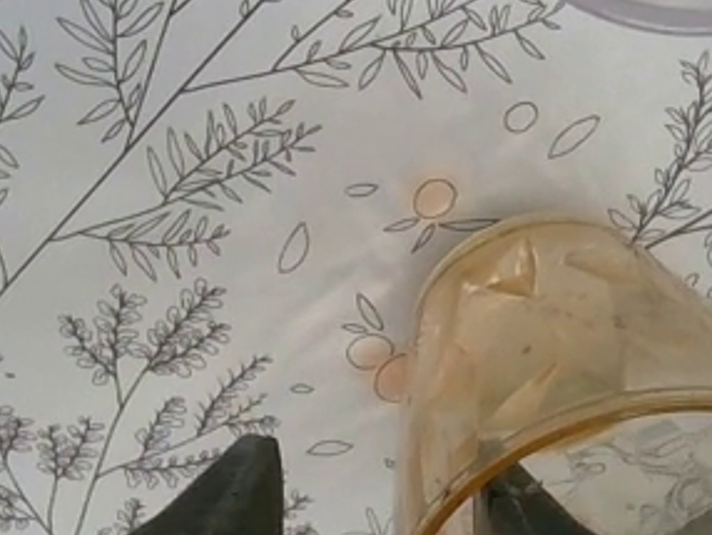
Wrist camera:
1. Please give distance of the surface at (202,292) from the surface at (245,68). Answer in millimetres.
47 millimetres
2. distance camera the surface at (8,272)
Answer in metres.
0.194 metres
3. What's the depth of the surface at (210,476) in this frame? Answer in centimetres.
12.6 centimetres
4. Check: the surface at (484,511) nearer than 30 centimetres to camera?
Yes
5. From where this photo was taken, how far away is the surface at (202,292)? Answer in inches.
7.8 inches
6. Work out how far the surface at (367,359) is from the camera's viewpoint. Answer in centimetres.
20.9 centimetres
